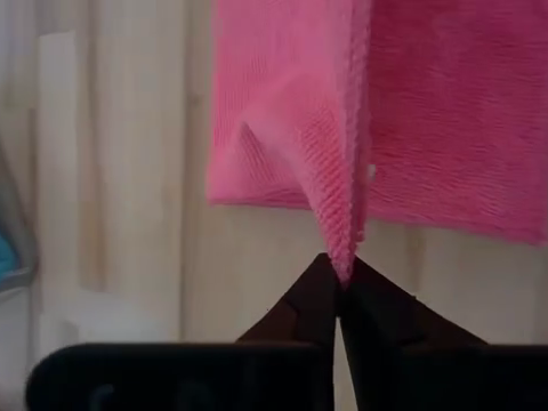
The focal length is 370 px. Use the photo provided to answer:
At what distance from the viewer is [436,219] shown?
15.9cm

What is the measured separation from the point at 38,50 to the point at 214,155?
0.570ft

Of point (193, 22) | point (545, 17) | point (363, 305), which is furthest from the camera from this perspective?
point (193, 22)

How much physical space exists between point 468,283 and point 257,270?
10.8cm

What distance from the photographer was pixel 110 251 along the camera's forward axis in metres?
0.259

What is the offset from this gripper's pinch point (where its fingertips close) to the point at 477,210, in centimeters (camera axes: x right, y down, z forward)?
(6.6, -1.8, 4.2)

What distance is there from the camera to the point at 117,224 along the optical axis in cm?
25.5

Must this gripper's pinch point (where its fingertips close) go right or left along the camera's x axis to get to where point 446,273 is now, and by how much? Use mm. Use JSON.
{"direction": "right", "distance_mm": 58}

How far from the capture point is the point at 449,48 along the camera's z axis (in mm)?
148

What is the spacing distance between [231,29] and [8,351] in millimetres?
315

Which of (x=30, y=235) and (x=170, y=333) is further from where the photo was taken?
(x=30, y=235)

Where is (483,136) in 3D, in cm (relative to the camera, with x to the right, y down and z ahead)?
(8.6, -2.9, 14.5)

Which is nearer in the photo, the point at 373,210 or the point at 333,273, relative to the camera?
the point at 333,273

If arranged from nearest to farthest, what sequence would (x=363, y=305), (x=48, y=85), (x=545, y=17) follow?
(x=363, y=305)
(x=545, y=17)
(x=48, y=85)

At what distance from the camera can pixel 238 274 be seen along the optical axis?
0.698 feet

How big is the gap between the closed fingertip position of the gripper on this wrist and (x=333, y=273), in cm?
2.2

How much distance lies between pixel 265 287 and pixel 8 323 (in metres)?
0.246

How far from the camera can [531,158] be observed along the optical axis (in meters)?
0.139

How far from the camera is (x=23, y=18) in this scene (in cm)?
28.6

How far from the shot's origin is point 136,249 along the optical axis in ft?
0.813

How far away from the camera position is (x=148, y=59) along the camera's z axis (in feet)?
0.764

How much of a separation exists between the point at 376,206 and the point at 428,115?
4.6cm

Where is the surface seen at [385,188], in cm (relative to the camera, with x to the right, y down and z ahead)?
(5.0, -0.7, 16.3)

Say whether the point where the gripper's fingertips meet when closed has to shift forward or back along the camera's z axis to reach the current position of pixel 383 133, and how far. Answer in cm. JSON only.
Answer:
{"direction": "forward", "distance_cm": 5.3}

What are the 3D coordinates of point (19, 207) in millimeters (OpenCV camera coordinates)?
(-195, 1, 302)

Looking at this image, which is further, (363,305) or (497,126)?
(497,126)

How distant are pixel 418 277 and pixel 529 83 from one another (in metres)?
0.094
